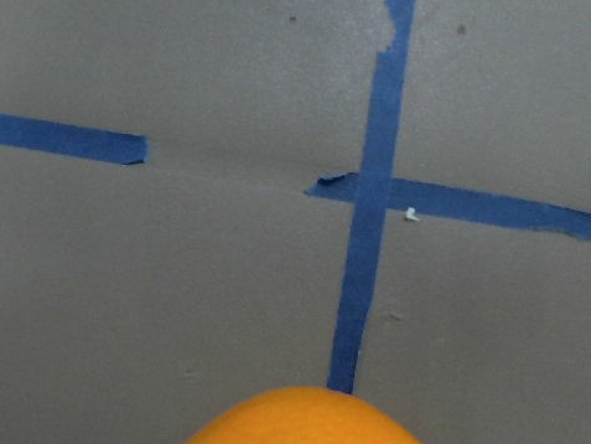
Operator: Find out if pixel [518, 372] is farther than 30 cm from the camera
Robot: nope
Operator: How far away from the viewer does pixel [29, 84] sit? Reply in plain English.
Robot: Its depth is about 17.8 cm.
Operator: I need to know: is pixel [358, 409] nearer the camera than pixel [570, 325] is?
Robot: yep
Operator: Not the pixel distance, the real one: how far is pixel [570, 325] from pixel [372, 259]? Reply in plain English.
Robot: I'd say 6.2 cm.
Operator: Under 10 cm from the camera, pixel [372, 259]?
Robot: nope
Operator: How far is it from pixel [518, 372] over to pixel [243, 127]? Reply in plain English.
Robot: Estimated: 11.1 cm.
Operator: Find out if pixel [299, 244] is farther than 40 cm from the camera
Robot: nope
